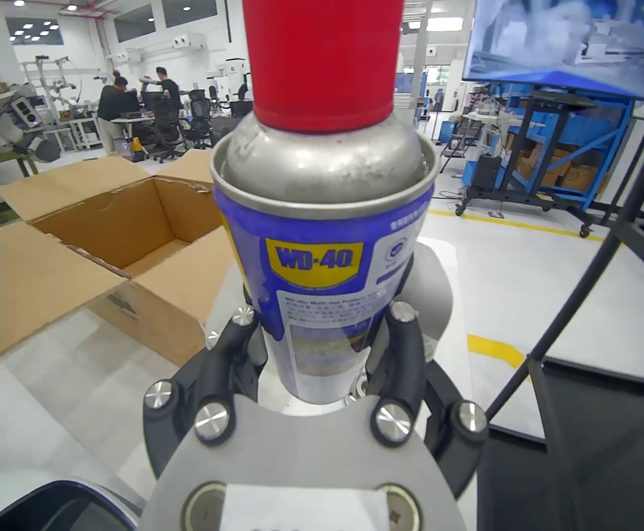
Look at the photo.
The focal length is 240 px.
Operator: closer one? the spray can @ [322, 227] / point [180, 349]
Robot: spray can @ [322, 227]
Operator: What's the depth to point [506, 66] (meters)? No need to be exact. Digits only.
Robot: 1.70
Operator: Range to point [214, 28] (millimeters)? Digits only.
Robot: 4482
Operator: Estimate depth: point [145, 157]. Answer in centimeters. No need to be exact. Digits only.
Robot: 395
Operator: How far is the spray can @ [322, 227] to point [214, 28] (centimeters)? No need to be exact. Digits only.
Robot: 666
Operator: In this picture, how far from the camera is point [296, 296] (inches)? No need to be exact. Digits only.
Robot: 3
